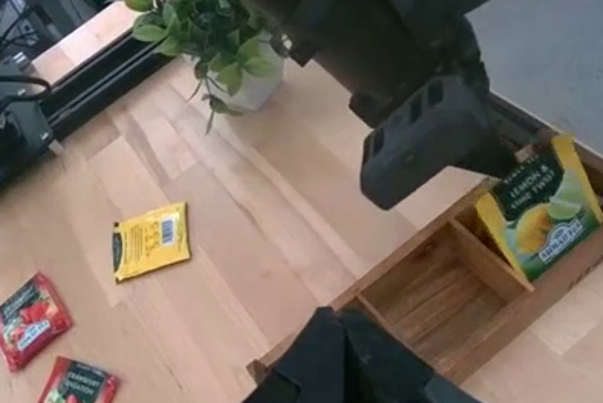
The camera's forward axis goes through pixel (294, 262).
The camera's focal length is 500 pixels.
**where is the dark label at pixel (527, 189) relative to the camera? answer as x, y, z in centimetres, using x forward, y right, z up.**
(30.3, 14.5, 4.2)

**Estimate where the yellow tea sachet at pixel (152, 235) is relative to the camera in 3D, returning x, y, z in centimetres with axes x forward, y right, z up.**
(44.9, -12.6, 2.0)

